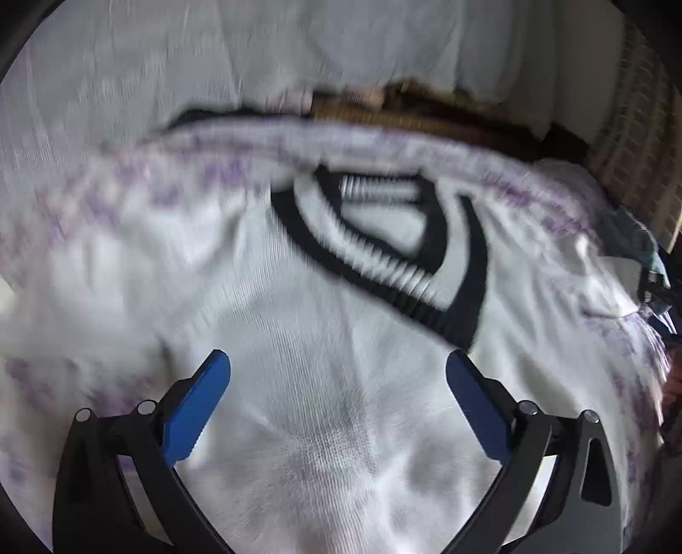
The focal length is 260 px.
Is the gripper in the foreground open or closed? The gripper is open.
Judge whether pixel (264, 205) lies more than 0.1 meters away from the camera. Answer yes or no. yes
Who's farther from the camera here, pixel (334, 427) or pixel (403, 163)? pixel (403, 163)
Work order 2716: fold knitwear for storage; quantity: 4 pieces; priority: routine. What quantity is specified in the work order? 4 pieces
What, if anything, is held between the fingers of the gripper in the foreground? The gripper is not holding anything between its fingers.
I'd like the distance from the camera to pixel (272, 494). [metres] about 0.089 meters
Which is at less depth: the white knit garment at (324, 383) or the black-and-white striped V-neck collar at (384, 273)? the white knit garment
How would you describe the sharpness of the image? Somewhat blurry
